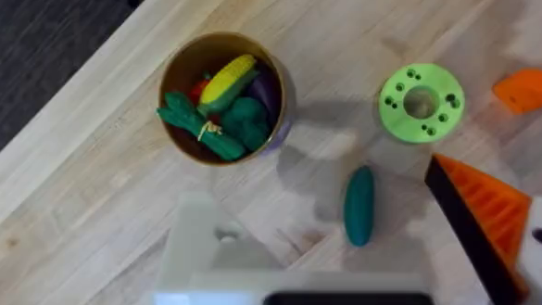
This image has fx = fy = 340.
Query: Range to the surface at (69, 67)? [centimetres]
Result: 157.1 centimetres
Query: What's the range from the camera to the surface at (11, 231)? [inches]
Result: 20.4 inches
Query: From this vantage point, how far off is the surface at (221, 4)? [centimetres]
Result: 45.4 centimetres
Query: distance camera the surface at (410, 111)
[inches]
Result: 15.7 inches
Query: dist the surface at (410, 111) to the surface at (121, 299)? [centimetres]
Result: 45.9 centimetres
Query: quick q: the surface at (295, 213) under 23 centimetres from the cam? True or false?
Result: false
